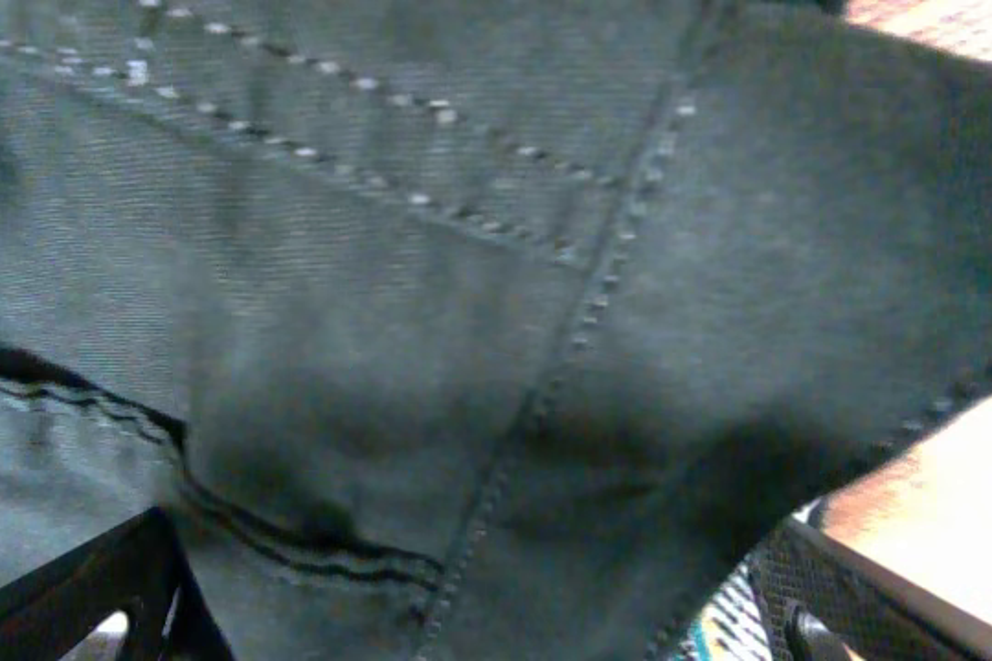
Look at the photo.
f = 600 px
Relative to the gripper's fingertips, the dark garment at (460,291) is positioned 0.0 inches to the left, 1.7 inches up and 0.1 inches forward.
